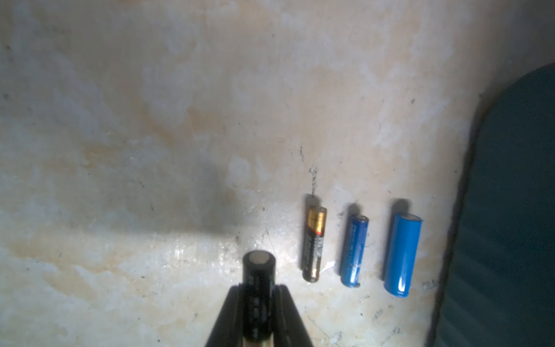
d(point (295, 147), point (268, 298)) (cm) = 7.2
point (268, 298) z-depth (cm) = 7.9
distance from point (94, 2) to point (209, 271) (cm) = 13.9
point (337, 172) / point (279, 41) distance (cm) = 7.4
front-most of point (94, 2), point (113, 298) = point (94, 2)
